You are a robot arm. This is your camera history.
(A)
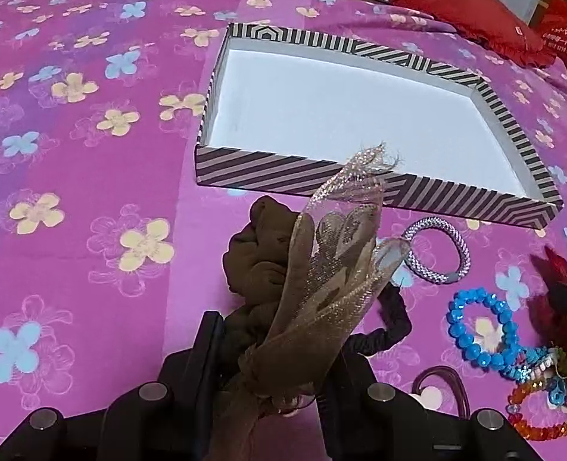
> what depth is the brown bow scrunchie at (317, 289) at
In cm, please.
9.8cm
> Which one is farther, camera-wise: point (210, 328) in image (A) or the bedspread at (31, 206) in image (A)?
the bedspread at (31, 206) in image (A)
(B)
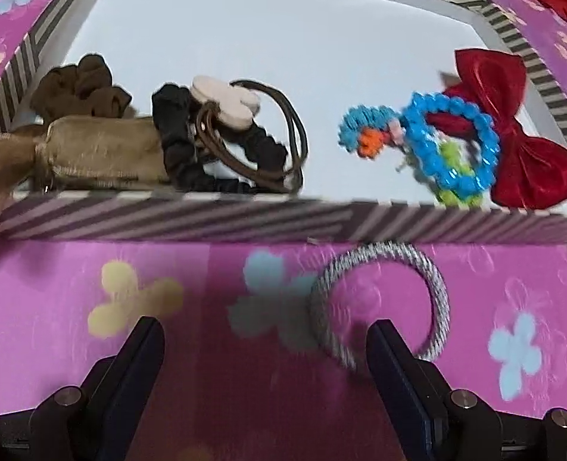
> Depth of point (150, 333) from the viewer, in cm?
10.0cm
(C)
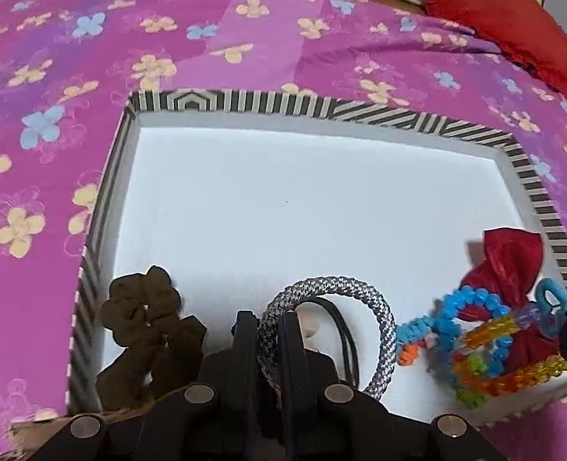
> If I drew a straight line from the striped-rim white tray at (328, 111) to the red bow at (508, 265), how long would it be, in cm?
17.1cm
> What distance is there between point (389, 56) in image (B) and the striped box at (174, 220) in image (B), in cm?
18.4cm
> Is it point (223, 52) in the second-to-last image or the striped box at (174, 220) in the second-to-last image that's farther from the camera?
point (223, 52) in the second-to-last image
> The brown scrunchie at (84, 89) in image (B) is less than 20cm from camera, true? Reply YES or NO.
YES
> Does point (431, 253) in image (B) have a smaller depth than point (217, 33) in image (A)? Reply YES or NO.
YES
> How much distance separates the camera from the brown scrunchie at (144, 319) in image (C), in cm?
16.7cm
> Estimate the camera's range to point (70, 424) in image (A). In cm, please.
6.4cm
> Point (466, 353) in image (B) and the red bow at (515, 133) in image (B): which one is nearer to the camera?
point (466, 353) in image (B)
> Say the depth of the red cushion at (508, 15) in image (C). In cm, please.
52.1cm
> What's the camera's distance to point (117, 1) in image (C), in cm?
39.0cm
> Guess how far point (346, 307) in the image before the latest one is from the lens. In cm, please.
13.9cm
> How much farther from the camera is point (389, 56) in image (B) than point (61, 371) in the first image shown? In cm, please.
5.5cm
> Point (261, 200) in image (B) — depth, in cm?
11.0cm
